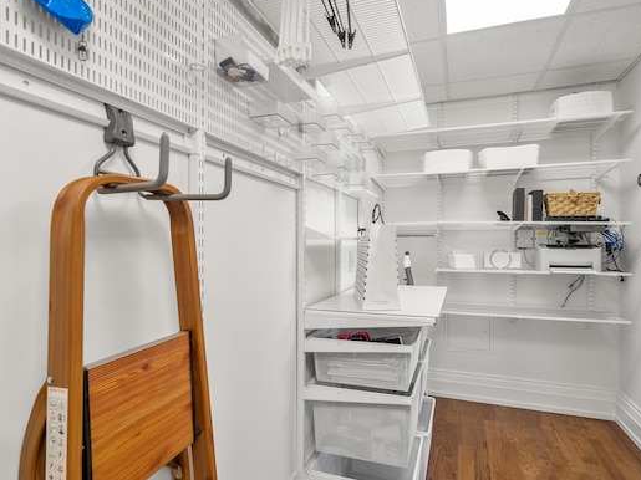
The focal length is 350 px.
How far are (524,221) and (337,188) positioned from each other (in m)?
1.41

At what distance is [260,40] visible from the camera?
143cm

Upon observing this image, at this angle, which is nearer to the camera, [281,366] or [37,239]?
[37,239]

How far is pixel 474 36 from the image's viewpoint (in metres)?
2.11

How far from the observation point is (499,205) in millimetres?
2880

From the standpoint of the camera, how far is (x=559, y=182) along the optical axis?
107 inches

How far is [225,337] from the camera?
116 cm

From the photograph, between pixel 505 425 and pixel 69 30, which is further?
pixel 505 425

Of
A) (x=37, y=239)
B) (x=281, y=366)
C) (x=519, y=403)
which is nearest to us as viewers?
(x=37, y=239)

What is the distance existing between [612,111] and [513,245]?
3.79 feet

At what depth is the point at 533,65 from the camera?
2402 mm

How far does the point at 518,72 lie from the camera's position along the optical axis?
2510mm

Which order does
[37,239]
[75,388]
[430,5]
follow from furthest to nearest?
[430,5]
[37,239]
[75,388]

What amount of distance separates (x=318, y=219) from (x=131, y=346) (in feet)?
3.96

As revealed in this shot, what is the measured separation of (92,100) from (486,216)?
2884 millimetres

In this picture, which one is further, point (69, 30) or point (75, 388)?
point (69, 30)

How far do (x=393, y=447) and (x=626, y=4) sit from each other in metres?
2.51

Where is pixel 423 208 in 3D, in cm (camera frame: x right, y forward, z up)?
(95, 314, 29)

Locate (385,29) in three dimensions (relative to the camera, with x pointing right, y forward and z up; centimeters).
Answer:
(25, 132, 79)

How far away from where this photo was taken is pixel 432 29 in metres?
2.06

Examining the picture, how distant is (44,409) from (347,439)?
4.13ft

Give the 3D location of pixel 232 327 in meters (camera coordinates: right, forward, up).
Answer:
(-0.30, 1.19, -0.30)

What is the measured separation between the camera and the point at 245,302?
1.27 m
